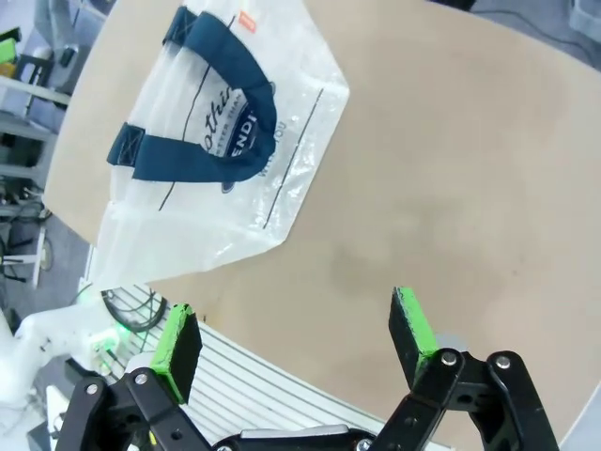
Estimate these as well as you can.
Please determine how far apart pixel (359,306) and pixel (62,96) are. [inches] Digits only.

79.6

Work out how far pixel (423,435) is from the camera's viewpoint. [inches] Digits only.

2.6

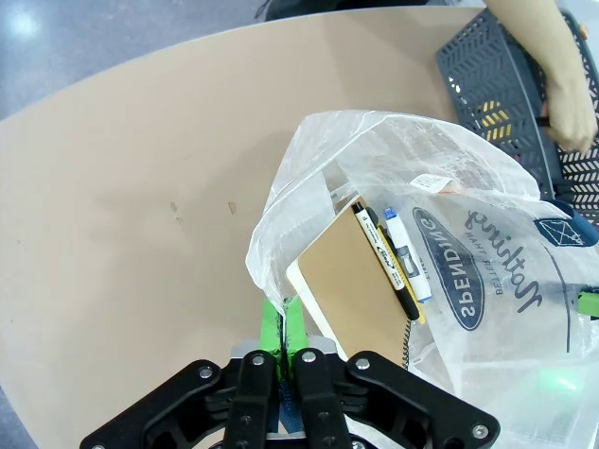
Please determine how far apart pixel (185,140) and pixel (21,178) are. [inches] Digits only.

7.9

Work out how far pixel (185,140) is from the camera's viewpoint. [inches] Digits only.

12.9

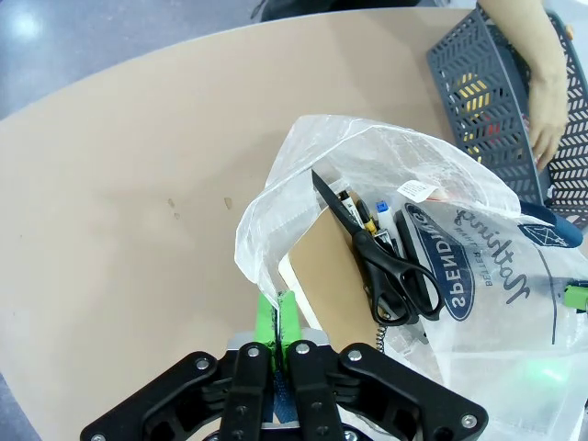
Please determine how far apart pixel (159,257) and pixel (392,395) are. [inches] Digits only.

11.5

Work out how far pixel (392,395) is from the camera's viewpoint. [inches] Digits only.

3.4

